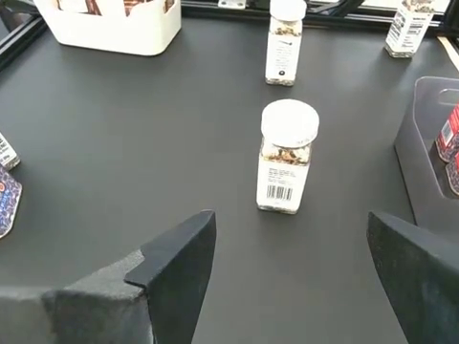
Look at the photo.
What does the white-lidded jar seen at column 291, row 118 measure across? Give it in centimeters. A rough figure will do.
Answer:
About 4 cm.
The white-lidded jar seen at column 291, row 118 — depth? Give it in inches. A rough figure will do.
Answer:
About 10 in.
